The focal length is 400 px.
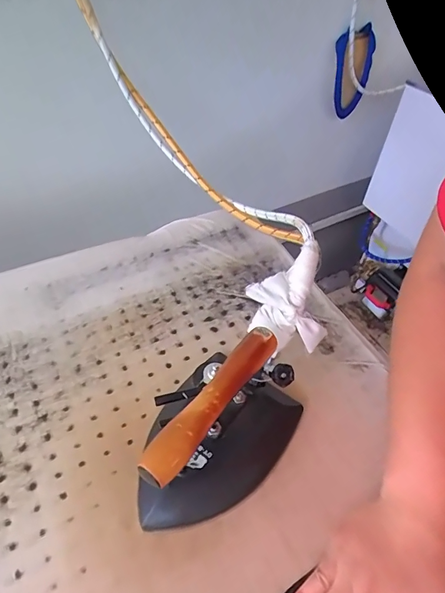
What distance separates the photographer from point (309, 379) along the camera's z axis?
48.3 cm

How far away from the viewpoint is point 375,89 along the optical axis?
1.061 metres

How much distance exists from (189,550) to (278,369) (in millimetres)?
187

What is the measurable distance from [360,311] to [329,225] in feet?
1.257

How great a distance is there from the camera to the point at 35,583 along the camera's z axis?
0.347 meters

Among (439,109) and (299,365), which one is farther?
(439,109)

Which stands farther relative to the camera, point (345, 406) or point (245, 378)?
point (345, 406)

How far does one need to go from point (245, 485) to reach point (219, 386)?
12.2cm

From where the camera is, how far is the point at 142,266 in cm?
60.4

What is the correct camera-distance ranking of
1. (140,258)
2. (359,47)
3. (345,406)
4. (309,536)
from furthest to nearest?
(359,47) > (140,258) > (345,406) > (309,536)

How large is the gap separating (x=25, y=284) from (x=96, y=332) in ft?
0.416

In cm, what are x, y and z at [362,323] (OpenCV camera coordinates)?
(53.8, 10.5, 154.4)

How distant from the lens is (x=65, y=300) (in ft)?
1.816

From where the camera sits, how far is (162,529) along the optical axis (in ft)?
1.230

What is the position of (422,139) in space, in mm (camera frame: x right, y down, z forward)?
(552, -432, 1106)

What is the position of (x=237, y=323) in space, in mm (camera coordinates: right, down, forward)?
(20, 36, 543)

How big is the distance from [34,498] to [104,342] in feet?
0.613

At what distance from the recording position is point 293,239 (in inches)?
22.01

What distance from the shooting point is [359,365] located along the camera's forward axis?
50.1cm

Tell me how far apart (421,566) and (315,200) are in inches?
45.22

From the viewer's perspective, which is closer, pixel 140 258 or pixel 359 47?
pixel 140 258

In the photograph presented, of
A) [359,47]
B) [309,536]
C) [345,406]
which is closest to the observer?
[309,536]

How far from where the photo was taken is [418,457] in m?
0.350
